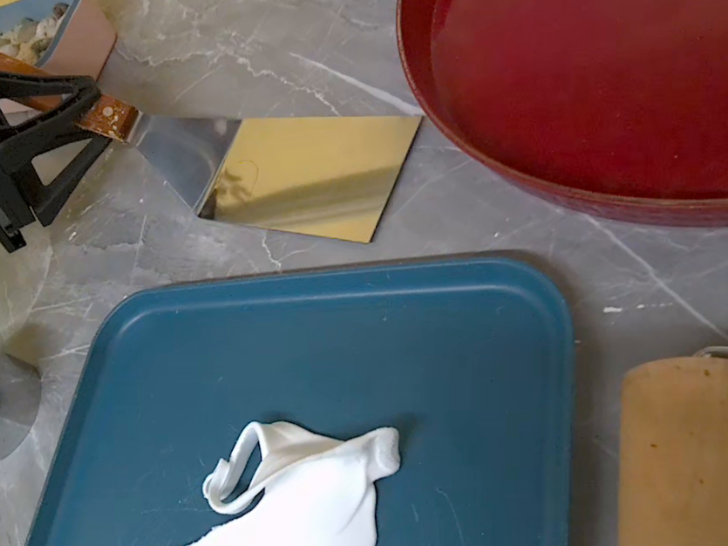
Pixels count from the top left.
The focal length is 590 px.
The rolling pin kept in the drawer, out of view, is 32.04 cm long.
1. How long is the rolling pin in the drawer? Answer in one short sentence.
The rolling pin in the drawer is 32.04 cm long.
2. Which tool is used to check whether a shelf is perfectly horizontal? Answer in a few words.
A spirit level
3. I want the one farther from the camera, the spot seen at (288, 521) or the spot at pixel (85, 59).
spot at pixel (85, 59)
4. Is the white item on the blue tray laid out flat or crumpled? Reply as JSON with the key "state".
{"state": "crumpled"}
5. At what distance from the camera does the spot at pixel (565, 25) appear? Use mm. Digits only.
310
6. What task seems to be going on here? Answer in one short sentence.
A gripper seems to be reaching for or moving a spatula on a countertop.
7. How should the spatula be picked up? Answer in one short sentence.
Grip it by its wooden handle and keep the shiny metal blade from scraping the countertop.
